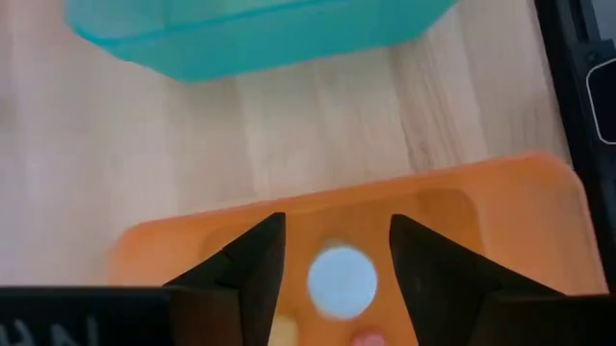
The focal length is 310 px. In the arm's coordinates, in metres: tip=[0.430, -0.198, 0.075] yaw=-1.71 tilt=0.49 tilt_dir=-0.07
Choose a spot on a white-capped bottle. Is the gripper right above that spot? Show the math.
White-capped bottle: at (343, 282)
Spot straight below the gripper: (333, 225)
Offset right in the image: about 0.002 m
Offset up in the image: about -0.020 m
Image right, in the arm's axes = (cos(yaw), sin(yaw)) = (cos(-1.71), sin(-1.71)) = (-0.139, -0.990)
Image up, in the arm's axes = (-sin(yaw), cos(yaw)) = (0.990, -0.139)
Move = offset right * image right + offset up * image up = 0.002 * (-0.139, -0.990) + (-0.020) * (0.990, -0.139) = (-0.020, 0.001) m
Target = tip + move = (0.430, -0.198) + (-0.020, 0.001) = (0.410, -0.197) m
Distance to move = sqrt((-0.020)^2 + 0.001^2) = 0.02002 m
Lined up (within 0.02 m)? 0.02002 >= 0.02, so no
